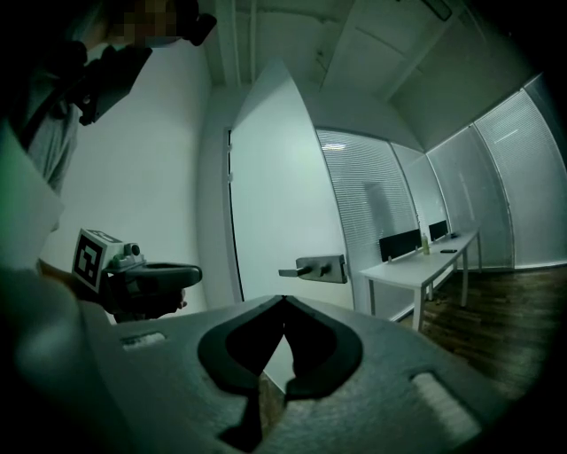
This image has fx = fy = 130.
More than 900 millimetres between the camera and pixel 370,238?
yes
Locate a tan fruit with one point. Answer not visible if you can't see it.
not visible
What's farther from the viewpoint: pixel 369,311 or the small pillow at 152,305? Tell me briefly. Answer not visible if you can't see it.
not visible
